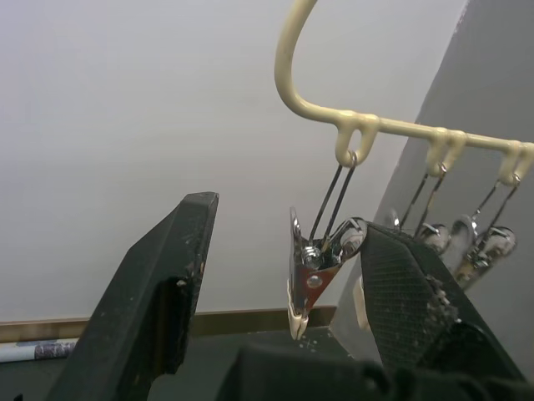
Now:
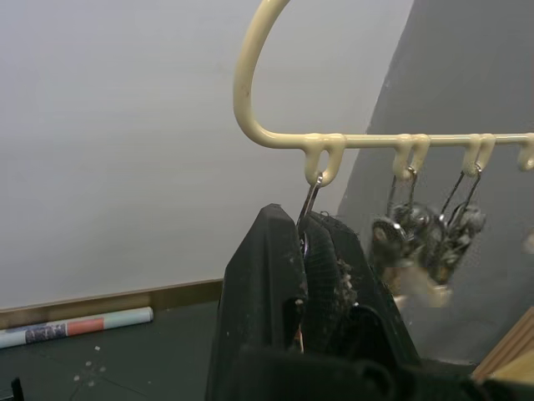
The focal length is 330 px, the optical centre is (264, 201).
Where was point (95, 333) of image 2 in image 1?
hidden
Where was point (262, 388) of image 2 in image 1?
on the gripper
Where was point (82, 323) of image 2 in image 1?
hidden
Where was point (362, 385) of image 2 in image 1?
on the gripper
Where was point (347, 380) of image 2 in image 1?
on the gripper
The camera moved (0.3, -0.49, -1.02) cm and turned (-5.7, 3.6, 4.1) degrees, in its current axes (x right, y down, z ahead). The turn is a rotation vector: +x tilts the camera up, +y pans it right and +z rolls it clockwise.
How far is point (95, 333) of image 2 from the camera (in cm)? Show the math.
In image 1: hidden, so can't triangulate
Estimated depth: about 96.1 cm
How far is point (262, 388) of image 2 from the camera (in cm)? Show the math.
In image 1: it moves with the camera, so can't triangulate
Estimated depth: about 4.5 cm
